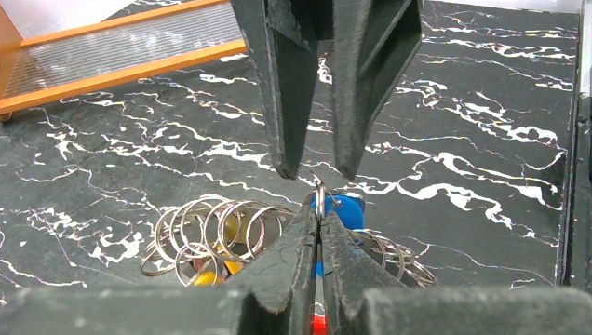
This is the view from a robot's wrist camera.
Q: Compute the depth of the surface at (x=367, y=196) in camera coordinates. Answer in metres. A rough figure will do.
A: 0.35 m
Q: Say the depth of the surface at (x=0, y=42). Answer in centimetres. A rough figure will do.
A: 55 cm
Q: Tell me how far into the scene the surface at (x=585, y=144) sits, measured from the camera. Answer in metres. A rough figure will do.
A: 0.35 m
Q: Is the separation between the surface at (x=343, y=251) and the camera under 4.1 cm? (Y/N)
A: N
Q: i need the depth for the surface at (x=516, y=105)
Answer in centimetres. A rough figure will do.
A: 41 cm
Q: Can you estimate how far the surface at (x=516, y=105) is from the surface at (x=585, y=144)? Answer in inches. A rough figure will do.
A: 3 in
